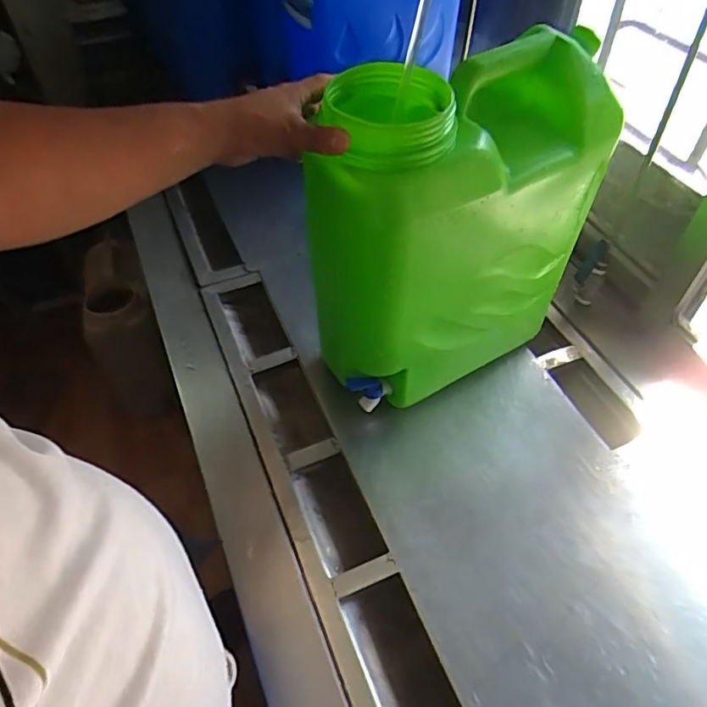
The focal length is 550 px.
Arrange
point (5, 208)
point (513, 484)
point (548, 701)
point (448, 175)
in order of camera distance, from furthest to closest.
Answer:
point (513, 484) > point (548, 701) > point (448, 175) > point (5, 208)

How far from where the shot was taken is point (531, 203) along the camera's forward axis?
54.9cm

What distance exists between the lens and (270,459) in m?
0.726

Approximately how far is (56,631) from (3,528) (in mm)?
49

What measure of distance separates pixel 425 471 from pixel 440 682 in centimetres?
23.9

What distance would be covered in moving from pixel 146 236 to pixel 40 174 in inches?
25.49

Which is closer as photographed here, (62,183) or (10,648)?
(10,648)

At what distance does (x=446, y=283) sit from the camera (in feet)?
1.871

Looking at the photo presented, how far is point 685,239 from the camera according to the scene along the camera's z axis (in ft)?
2.388

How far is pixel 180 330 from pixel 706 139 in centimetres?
117.8

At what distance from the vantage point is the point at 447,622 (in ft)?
1.970

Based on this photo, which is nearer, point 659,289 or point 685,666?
point 685,666

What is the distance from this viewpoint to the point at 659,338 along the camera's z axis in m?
0.828

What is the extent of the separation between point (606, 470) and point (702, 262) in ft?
0.992

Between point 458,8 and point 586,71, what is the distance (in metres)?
0.597

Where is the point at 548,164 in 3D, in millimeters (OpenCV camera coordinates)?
(196, -190, 548)

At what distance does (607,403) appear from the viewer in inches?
30.49

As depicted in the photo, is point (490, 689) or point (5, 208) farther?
point (490, 689)

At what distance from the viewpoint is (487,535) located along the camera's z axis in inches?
25.75

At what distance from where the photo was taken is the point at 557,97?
56.3 centimetres

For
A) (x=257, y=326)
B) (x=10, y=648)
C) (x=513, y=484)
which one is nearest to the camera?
(x=10, y=648)

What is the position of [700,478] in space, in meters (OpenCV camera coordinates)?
(0.451, 0.162, 0.709)

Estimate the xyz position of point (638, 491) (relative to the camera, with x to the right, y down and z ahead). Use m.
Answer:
(0.361, 0.174, 0.692)
